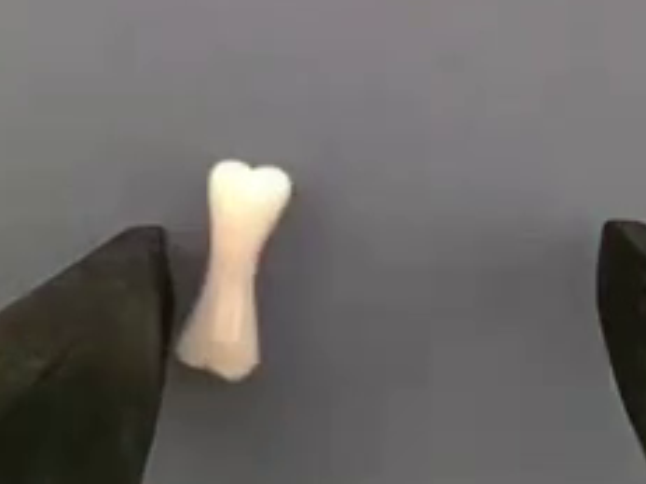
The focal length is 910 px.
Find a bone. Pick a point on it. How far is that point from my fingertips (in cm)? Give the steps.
Where the fingertips would meet: at (382, 280), depth ≈ 10.9 cm
Bone: at (250, 188), depth ≈ 10.5 cm
Ahead = object depth - fingertip depth = 10.5 - 10.9 = -0.4 cm
Right of the fingertips ≈ -1.6 cm
Down from the fingertips ≈ -1.1 cm
Total distance = sqrt(ahead^2 + right^2 + down^2) = sqrt((-0.4)^2 + (-1.6)^2 + (-1.1)^2) = 2.0 cm
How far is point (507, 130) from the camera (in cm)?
11.1
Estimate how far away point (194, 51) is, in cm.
10.9
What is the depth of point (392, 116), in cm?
11.0
